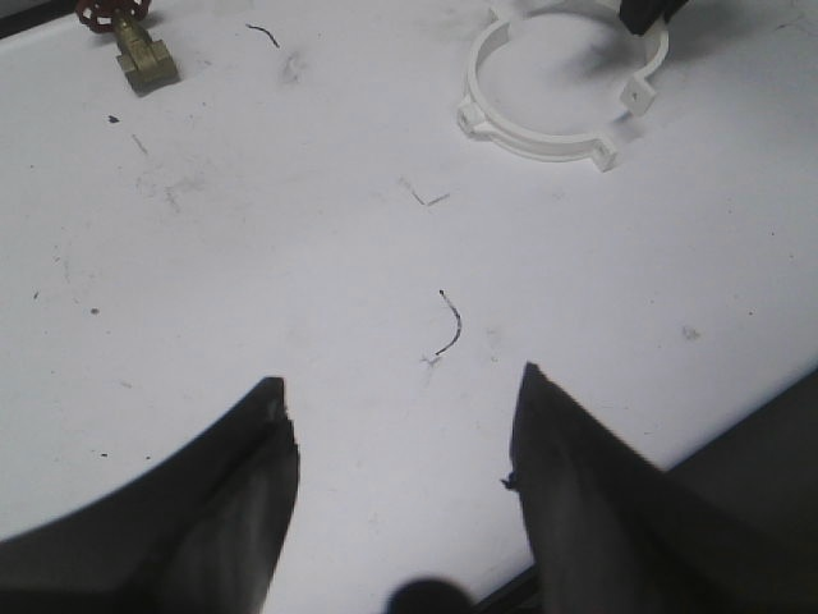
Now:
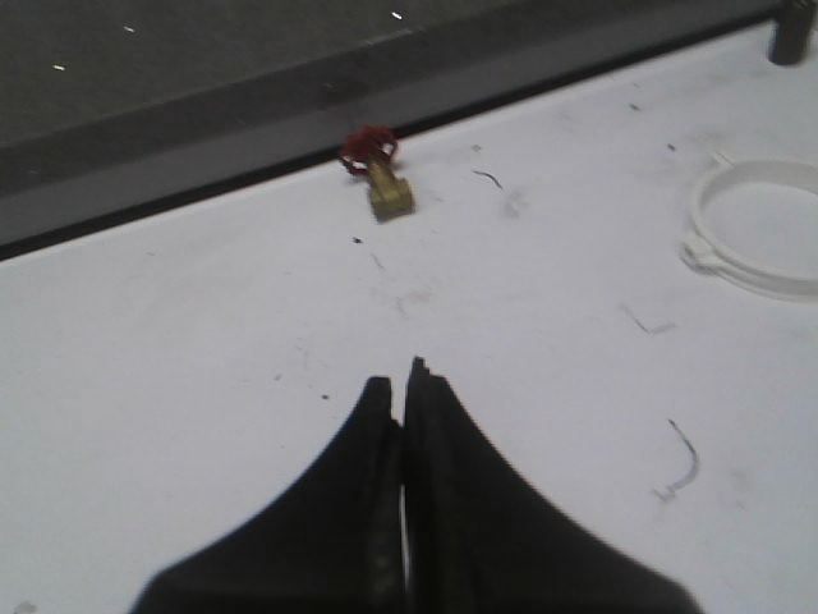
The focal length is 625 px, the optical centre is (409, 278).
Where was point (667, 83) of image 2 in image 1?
out of view
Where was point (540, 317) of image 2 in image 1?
[322, 199]
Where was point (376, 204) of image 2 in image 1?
[130, 73]
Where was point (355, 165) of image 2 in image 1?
[100, 21]
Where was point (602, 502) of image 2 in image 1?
[381, 378]
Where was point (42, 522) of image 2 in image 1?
out of view
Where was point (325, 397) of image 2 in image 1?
[95, 311]
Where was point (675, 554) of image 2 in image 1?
[442, 416]
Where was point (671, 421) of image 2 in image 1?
[441, 291]
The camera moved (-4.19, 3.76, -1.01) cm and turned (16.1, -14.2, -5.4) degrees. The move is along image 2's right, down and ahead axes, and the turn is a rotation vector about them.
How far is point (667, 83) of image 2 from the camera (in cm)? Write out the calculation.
Same point in image 1: out of view, so can't triangulate
Depth by eye ≈ 57.8 cm
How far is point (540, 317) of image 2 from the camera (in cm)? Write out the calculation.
Same point in image 1: (322, 199)
Lens distortion: small
Without the rotation = (322, 199) rotated by (-16.1, 14.2, 5.4) degrees = (478, 376)
Shift in x = 478 - 540 = -62 px
Pixels from centre = 478 - 409 = 69 px
Depth = (focal length × move right - pixels from centre × move ahead) / shift = (625 × (-4.19) - 69 × (-1.01)) / (-62) = (-2618.75 - (-69.69)) / (-62) = -2549.06 / (-62) = 41.1 cm
